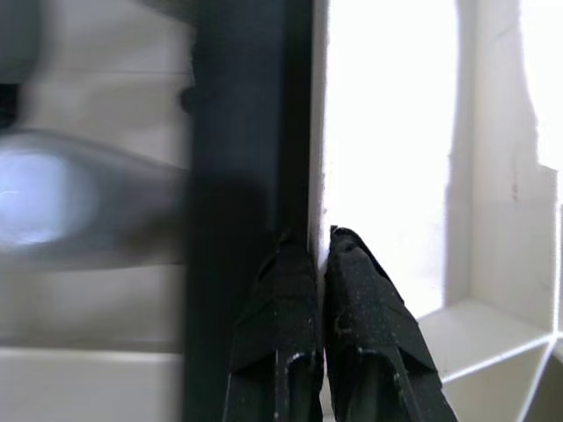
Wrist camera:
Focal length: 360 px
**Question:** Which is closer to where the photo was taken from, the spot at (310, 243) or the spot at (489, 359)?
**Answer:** The spot at (310, 243).

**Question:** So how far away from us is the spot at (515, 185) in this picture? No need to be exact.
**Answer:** About 16cm.

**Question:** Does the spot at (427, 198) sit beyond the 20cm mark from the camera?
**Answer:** Nope.

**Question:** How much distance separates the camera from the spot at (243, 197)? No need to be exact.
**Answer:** About 15cm.

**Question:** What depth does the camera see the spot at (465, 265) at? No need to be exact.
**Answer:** About 18cm.

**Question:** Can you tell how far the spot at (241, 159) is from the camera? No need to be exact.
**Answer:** About 15cm.

